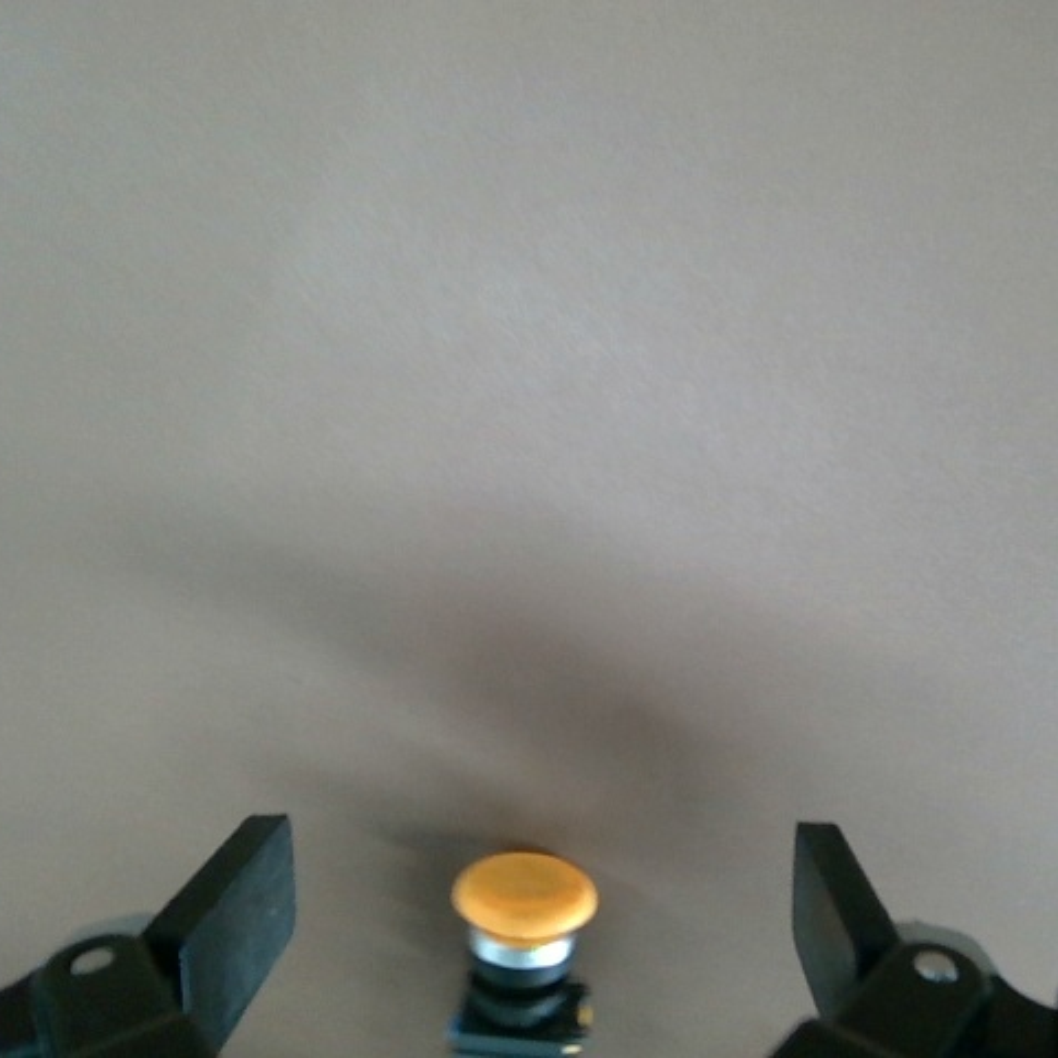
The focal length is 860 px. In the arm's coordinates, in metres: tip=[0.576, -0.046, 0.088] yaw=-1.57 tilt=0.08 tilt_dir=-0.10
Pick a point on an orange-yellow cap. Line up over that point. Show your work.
Orange-yellow cap: pixel (525, 898)
Going straight down, the gripper lands at: (565, 721)
Gap right in the image: about -0.011 m
Gap up in the image: about -0.044 m
Image right, in the arm's axes = (cos(yaw), sin(yaw)) = (cos(-1.57), sin(-1.57)) = (0.001, -1.000)
Image up, in the arm's axes = (-sin(yaw), cos(yaw)) = (1.000, 0.001)
Move = gap right * image right + gap up * image up = -0.011 * (0.001, -1.000) + (-0.044) * (1.000, 0.001) = (-0.044, 0.011) m
Target = tip + move = (0.576, -0.046) + (-0.044, 0.011) = (0.532, -0.035) m
Length of the move = sqrt((-0.044)^2 + 0.011^2) = 0.045 m
Lined up before the move (within 0.02 m)? 0.045 >= 0.02, so no
